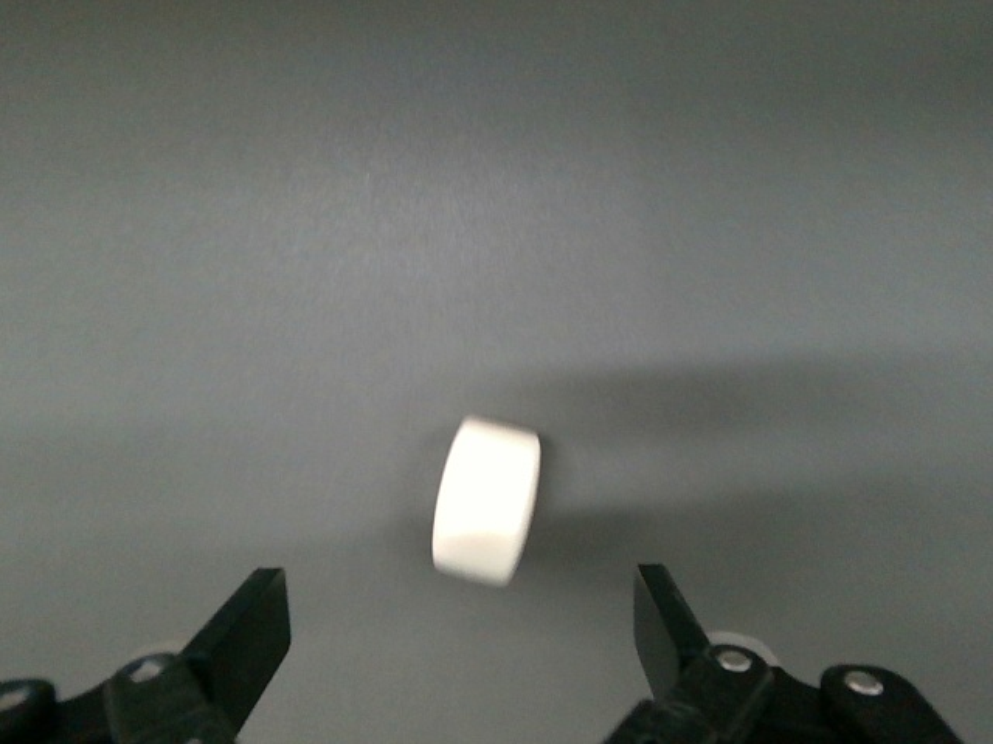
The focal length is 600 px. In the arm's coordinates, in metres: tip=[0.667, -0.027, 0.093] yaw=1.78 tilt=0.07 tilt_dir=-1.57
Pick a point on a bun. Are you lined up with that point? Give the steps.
Bun: at (487, 501)
Going straight down, the gripper lands at: (484, 536)
Offset right in the image ≈ 0.002 m
Offset up in the image ≈ 0.014 m
Image right, in the arm's axes = (cos(yaw), sin(yaw)) = (cos(1.78), sin(1.78)) = (-0.208, 0.978)
Image up, in the arm's axes = (-sin(yaw), cos(yaw)) = (-0.978, -0.208)
Move = offset right × image right + offset up × image up = 0.002 × (-0.208, 0.978) + 0.014 × (-0.978, -0.208) = (-0.014, -0.001) m
Goal = tip + move = (0.667, -0.027) + (-0.014, -0.001) = (0.653, -0.028) m
Length of the move = √((-0.014)² + (-0.001)²) = 0.014 m
Lined up (within 0.02 m)? 0.014 < 0.02, so yes
